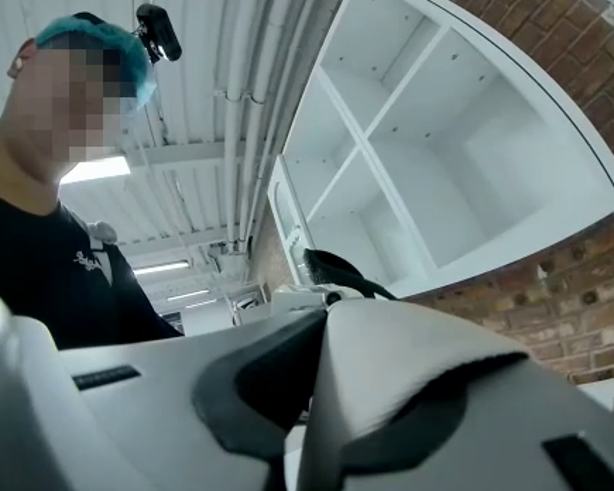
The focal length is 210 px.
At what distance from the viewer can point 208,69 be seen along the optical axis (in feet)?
3.75

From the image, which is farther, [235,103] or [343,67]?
[235,103]

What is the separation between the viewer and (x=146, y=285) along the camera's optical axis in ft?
12.78

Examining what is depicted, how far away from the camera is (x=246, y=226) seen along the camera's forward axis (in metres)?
2.81

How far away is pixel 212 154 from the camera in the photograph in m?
1.77

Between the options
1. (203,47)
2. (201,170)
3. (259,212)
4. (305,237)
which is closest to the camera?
(305,237)

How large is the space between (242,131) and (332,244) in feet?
5.23

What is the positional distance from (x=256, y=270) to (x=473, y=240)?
3.66m

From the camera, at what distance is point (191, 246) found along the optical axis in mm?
3386

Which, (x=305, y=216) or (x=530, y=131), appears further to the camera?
(x=305, y=216)

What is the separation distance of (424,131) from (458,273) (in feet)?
1.12

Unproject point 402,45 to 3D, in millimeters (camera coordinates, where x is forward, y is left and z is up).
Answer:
(423, -269, 587)

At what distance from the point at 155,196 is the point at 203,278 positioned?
2.29 metres

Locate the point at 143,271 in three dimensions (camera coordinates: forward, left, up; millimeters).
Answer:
(3232, 2718, -506)

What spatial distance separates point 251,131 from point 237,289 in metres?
2.69

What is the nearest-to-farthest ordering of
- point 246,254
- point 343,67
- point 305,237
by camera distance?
1. point 343,67
2. point 305,237
3. point 246,254

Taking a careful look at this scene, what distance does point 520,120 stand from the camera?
0.26 metres

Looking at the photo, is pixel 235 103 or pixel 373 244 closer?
pixel 373 244

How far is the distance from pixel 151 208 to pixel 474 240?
3109 mm

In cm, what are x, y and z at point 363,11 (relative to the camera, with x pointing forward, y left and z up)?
(32.0, -11.6, 56.0)

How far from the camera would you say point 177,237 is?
10.808 feet

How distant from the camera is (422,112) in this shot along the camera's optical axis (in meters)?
0.34

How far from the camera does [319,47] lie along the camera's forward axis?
35.56 inches
